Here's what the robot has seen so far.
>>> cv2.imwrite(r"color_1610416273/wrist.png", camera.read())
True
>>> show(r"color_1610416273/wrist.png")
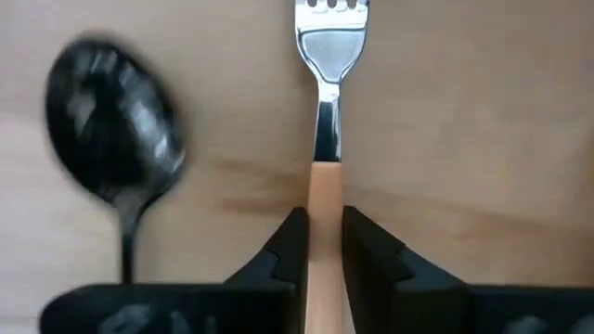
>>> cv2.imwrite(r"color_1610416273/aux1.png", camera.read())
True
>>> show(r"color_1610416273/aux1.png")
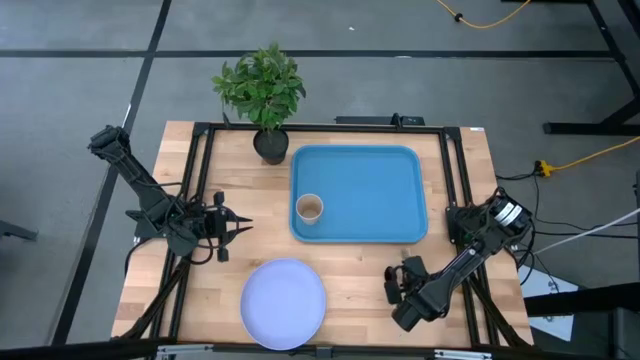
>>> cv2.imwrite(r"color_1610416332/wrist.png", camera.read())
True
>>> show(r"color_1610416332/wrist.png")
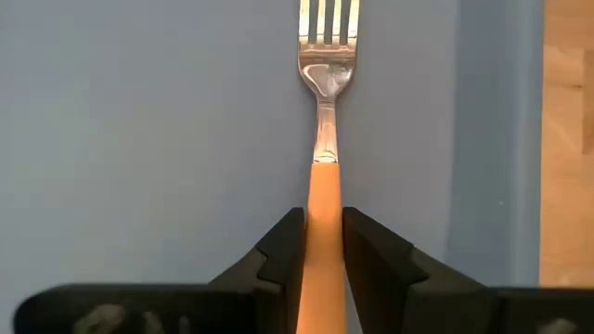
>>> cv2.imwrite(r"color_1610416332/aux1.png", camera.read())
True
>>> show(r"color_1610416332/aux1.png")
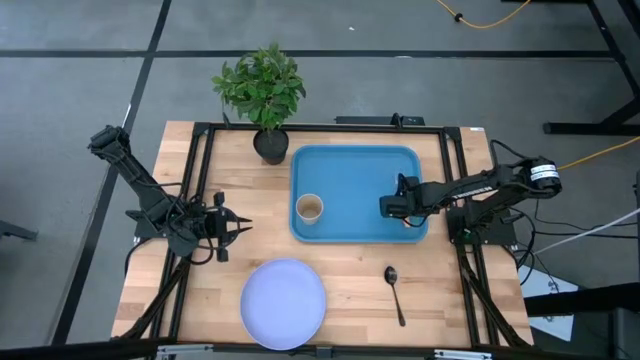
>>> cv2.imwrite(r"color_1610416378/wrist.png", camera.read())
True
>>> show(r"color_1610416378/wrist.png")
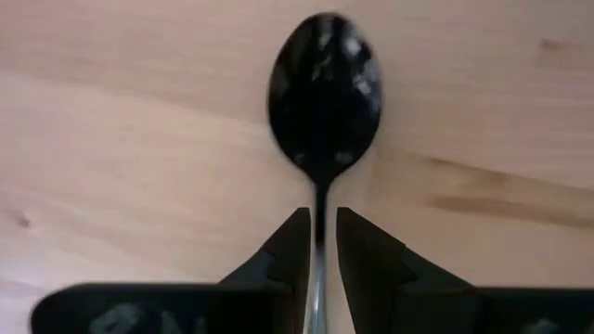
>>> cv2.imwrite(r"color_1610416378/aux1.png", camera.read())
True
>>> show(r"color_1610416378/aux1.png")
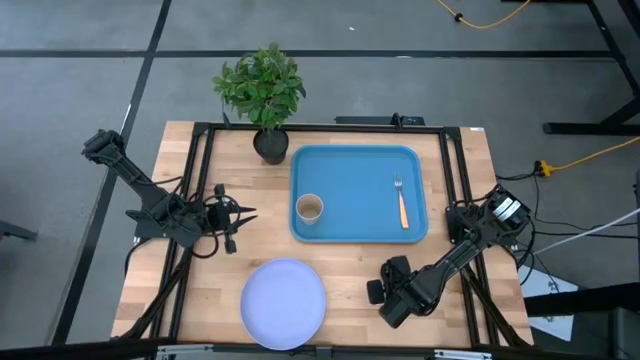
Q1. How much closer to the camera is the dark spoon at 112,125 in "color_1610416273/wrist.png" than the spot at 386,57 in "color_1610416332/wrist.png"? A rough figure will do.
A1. 3 cm

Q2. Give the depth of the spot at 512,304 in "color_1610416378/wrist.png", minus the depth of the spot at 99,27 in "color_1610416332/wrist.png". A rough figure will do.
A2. -9 cm

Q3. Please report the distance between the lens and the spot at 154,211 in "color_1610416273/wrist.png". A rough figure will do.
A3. 11 cm

